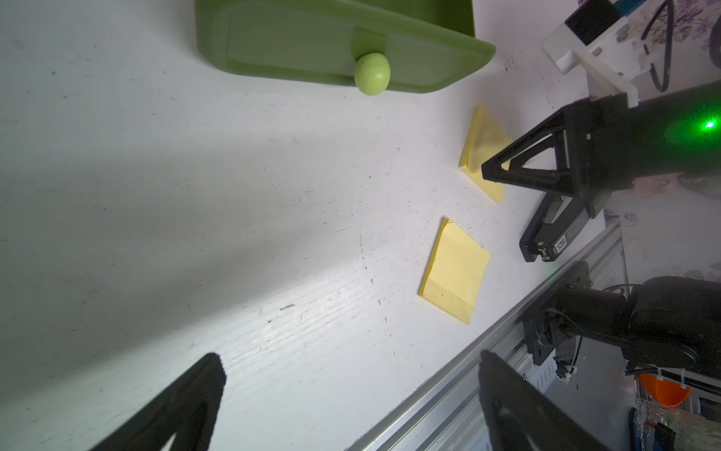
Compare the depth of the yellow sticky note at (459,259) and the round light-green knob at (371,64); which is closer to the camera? the round light-green knob
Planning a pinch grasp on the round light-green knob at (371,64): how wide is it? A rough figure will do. 2cm
